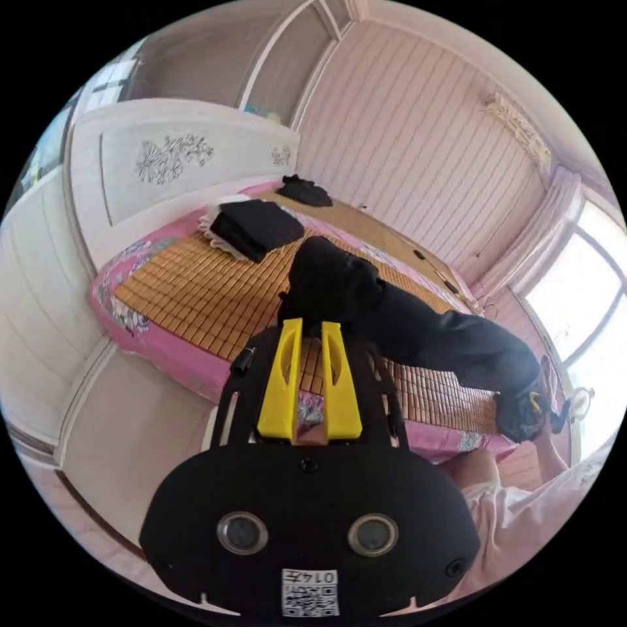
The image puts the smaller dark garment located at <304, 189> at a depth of 1373 millimetres.
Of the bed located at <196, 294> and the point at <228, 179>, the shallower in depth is the bed located at <196, 294>.
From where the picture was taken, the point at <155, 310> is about 370 millimetres away.
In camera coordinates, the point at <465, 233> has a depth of 1668 millimetres.
